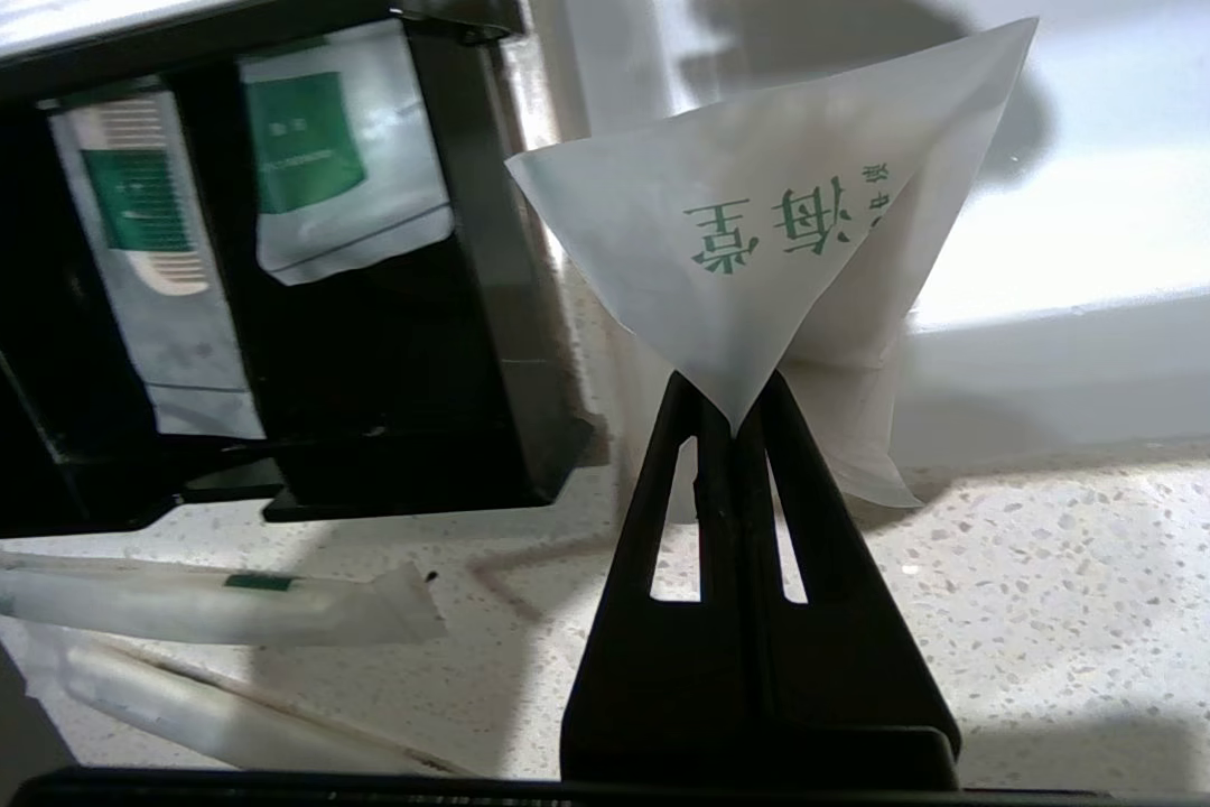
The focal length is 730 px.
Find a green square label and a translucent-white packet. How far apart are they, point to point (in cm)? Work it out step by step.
Green square label: at (132, 186), depth ≈ 20.9 cm
Translucent-white packet: at (148, 601), depth ≈ 28.8 cm
Gap in the image plane ≈ 15.0 cm
Depth gap = 28.8 − 20.9 = 7.9 cm
Total distance = √(gap in the image plane² + depth gap²) = √(15.0² + 7.9²) = 17.0 cm
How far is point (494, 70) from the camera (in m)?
0.188
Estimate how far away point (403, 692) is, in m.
0.299
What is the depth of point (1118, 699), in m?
0.239
